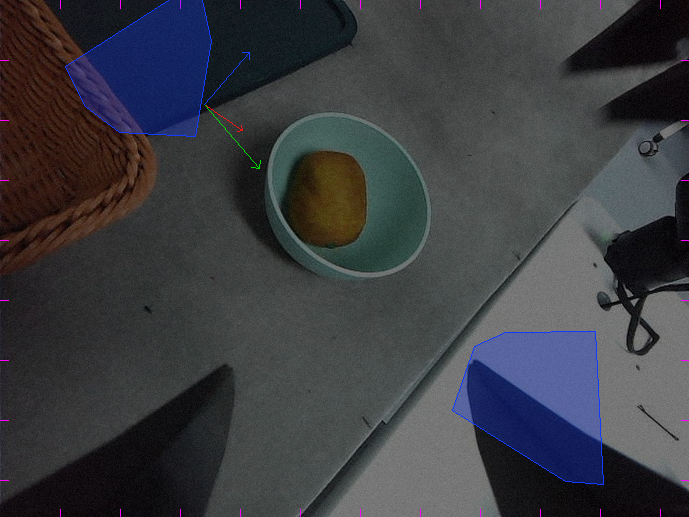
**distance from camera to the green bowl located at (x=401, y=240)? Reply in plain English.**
The estimated depth of the green bowl located at (x=401, y=240) from the camera is 0.355 m.

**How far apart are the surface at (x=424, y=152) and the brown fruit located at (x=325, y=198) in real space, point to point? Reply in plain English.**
The surface at (x=424, y=152) and the brown fruit located at (x=325, y=198) are 0.159 m apart.

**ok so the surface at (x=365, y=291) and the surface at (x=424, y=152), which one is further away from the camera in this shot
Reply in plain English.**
Checking the surface at (x=365, y=291) against the surface at (x=424, y=152), the farther from the camera turns out to be the surface at (x=424, y=152).

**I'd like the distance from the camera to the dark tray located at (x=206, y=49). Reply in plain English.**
The image puts the dark tray located at (x=206, y=49) at a depth of 0.371 m.

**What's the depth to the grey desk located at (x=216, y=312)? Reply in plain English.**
Looking through the camera, the grey desk located at (x=216, y=312) is about 0.311 m away.

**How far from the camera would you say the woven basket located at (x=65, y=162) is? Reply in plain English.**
The z-distance from the camera to the woven basket located at (x=65, y=162) is 0.284 m.

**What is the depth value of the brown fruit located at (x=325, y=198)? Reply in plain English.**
In camera coordinates, the brown fruit located at (x=325, y=198) has a depth of 0.324 m.

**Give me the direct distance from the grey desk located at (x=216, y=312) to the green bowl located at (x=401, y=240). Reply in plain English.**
Measured in 3D, the distance from the grey desk located at (x=216, y=312) to the green bowl located at (x=401, y=240) is 0.138 m.

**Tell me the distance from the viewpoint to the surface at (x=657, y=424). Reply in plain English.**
The depth of the surface at (x=657, y=424) is 0.458 m.

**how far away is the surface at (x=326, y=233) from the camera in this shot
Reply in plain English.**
Relative to the camera, the surface at (x=326, y=233) sits at a depth of 0.329 m.

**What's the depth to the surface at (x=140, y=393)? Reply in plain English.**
Seen from the camera, the surface at (x=140, y=393) lies at a depth of 0.277 m.

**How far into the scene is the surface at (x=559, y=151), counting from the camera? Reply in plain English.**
Along the camera's viewing axis, the surface at (x=559, y=151) is 0.540 m out.

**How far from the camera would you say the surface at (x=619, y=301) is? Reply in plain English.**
The camera is separated from the surface at (x=619, y=301) by 0.488 m.

